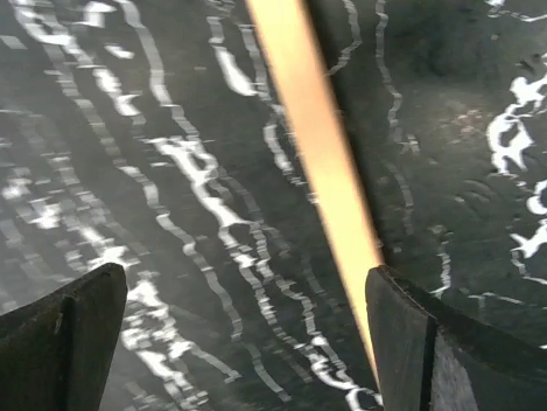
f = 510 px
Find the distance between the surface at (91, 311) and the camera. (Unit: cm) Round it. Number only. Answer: 12
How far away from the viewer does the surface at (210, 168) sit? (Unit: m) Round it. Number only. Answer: 0.27
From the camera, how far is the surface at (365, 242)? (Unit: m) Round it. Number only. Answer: 0.25
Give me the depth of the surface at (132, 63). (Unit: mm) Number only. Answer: 259
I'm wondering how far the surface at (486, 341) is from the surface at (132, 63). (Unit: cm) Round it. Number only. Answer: 22
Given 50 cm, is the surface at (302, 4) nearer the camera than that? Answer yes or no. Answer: yes
